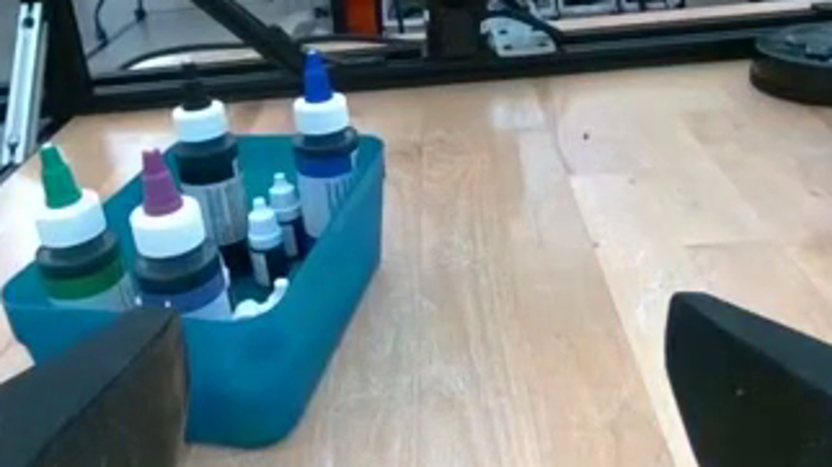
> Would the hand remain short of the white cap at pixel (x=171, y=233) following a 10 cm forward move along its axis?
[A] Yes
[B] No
[A] Yes
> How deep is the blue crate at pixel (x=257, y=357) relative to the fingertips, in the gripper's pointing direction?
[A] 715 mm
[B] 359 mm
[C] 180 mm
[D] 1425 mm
[C] 180 mm
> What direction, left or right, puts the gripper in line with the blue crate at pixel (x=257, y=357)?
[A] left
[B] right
[A] left
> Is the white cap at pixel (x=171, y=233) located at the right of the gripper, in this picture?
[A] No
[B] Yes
[A] No
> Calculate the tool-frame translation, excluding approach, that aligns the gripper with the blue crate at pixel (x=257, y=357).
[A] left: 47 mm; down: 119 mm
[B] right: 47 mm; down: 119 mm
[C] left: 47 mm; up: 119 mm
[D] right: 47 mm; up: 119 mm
[A] left: 47 mm; down: 119 mm
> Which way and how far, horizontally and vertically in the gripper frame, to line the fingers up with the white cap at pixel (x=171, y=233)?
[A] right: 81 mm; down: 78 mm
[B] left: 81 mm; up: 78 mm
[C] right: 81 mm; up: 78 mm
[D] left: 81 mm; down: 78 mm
[D] left: 81 mm; down: 78 mm
